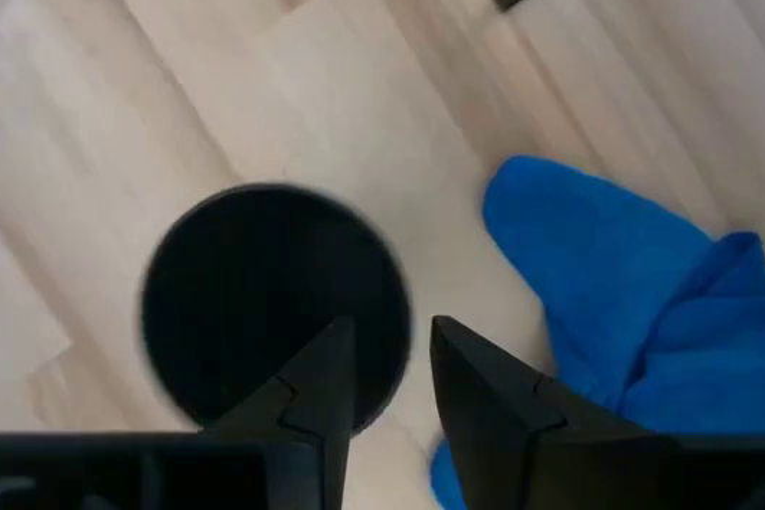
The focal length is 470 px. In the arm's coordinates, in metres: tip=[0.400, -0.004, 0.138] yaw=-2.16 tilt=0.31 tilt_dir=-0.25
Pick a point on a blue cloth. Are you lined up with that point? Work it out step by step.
Blue cloth: at (686, 346)
Spot straight below the gripper: (404, 270)
Gap right in the image: about 0.137 m
Gap up in the image: about -0.035 m
Image right, in the arm's axes = (cos(yaw), sin(yaw)) = (cos(-2.16), sin(-2.16)) = (-0.556, -0.831)
Image up, in the arm's axes = (-sin(yaw), cos(yaw)) = (0.831, -0.556)
Move = gap right * image right + gap up * image up = 0.137 * (-0.556, -0.831) + (-0.035) * (0.831, -0.556) = (-0.105, -0.094) m
Goal = tip + move = (0.400, -0.004) + (-0.105, -0.094) = (0.295, -0.098) m
Distance to move = sqrt((-0.105)^2 + (-0.094)^2) = 0.141 m
Lined up (within 0.02 m)? 0.141 >= 0.02, so no
